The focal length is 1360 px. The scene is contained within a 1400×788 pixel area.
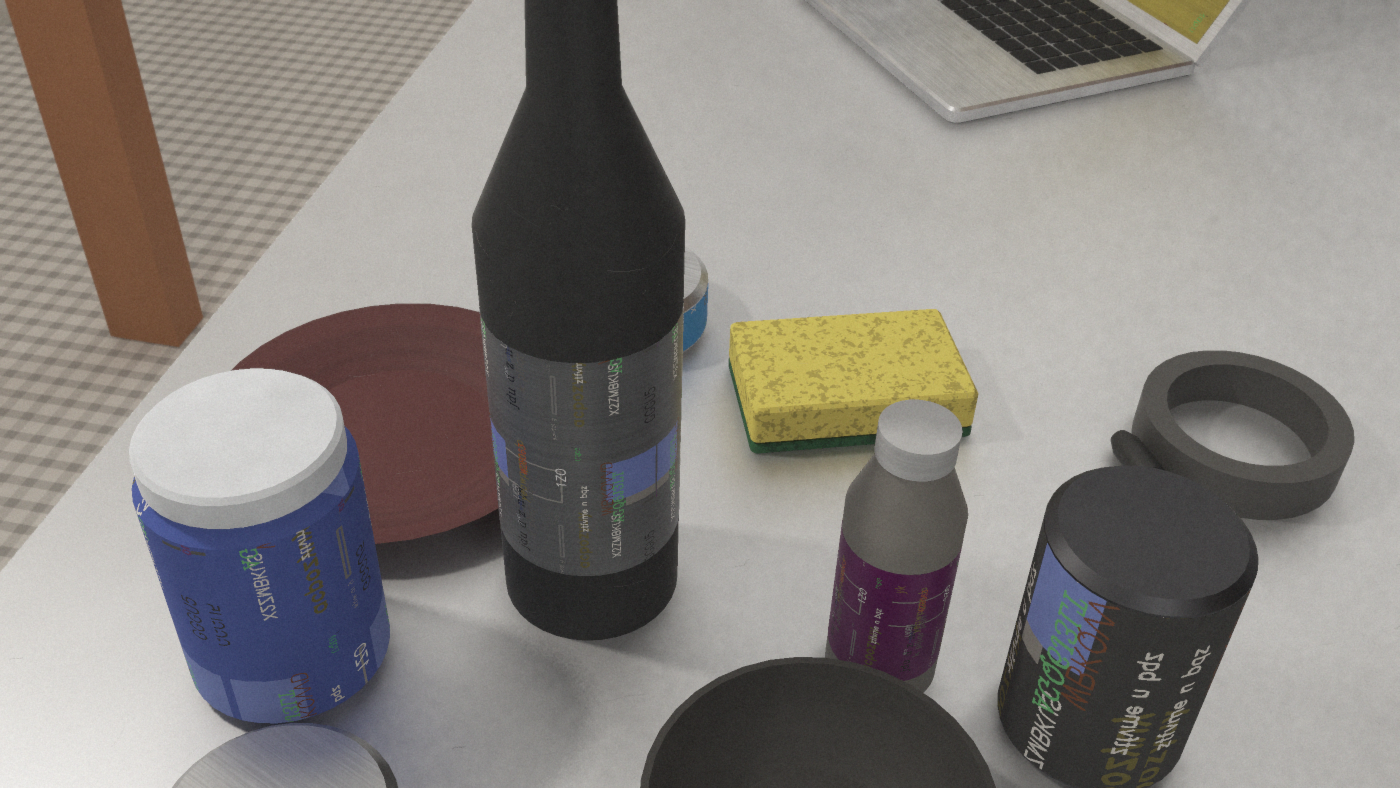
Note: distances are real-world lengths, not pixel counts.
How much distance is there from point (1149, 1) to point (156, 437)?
82.6 centimetres

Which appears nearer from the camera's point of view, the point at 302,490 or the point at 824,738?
the point at 302,490

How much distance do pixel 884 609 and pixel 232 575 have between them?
23.8 centimetres

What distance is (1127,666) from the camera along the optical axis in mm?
473

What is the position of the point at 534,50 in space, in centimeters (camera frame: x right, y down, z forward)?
(-5.3, -10.9, 43.4)

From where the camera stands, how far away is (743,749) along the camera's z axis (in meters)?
0.521

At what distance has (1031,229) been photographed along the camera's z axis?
83.2 cm

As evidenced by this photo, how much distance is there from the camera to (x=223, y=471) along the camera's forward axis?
471 mm

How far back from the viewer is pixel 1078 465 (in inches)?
26.31

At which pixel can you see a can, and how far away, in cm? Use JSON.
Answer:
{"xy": [1123, 625], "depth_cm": 46.2}

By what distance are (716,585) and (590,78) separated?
0.253 m

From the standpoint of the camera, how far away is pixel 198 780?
47.8 centimetres

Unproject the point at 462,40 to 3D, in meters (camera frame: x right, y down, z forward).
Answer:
(-0.176, -0.262, 1.011)

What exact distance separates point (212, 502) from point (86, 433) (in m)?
1.610

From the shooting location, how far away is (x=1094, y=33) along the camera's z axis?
1.018 m

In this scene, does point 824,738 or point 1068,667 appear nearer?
point 1068,667

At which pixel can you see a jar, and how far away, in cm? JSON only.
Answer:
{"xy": [262, 542], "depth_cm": 47.2}

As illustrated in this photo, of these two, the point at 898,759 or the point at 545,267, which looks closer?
the point at 545,267

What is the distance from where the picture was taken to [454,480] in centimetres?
64.3
